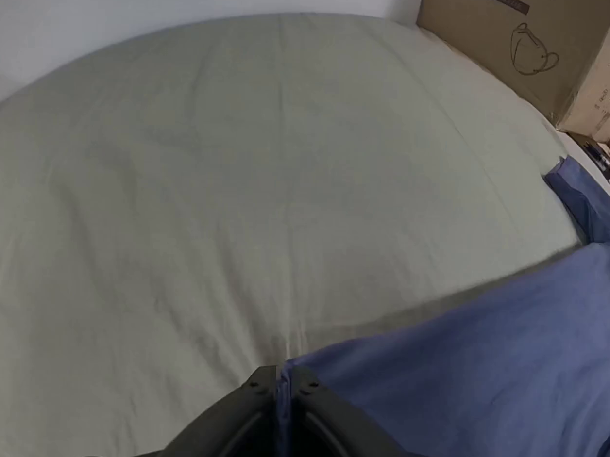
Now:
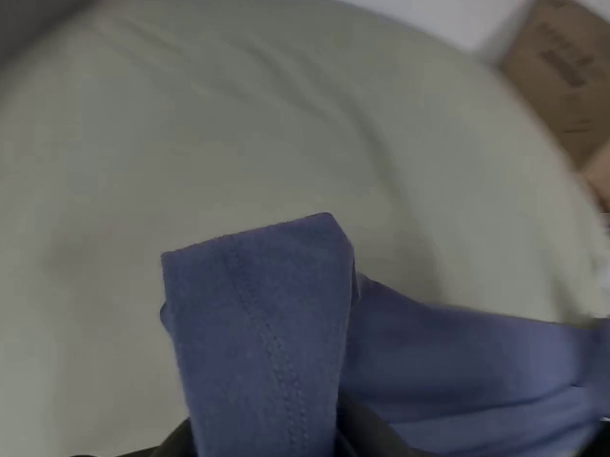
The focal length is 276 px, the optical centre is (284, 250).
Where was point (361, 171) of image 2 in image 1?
hidden
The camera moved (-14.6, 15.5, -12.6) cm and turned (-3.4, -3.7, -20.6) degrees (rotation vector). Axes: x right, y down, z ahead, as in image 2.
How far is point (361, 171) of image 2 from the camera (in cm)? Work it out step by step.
In image 1: hidden, so can't triangulate
Depth ≈ 25.9 cm
